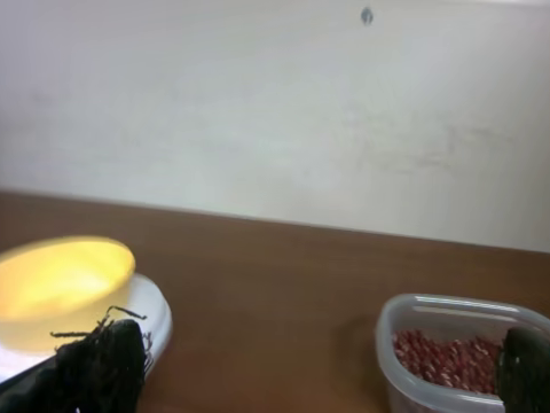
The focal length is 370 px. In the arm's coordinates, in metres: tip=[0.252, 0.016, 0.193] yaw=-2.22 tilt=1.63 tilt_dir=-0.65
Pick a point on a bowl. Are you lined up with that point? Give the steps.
Bowl: at (42, 290)
Spot straight below the gripper: below the picture
Gap right in the picture ≈ -0.261 m
Gap up in the picture ≈ 0.221 m
Picture right, in the arm's axes = (cos(yaw), sin(yaw)) = (cos(-2.22), sin(-2.22)) = (-0.605, -0.797)
Picture up, in the arm's axes = (-sin(yaw), cos(yaw)) = (0.797, -0.605)
Move = gap right × picture right + gap up × picture up = -0.261 × (-0.605, -0.797) + 0.221 × (0.797, -0.605) = (0.334, 0.074) m
Goal = tip + move = (0.252, 0.016) + (0.334, 0.074) = (0.586, 0.090) m
Distance to move = √(0.334² + 0.074²) = 0.342 m
Lined up (within 0.02 m)? 0.342 ≥ 0.02, so no
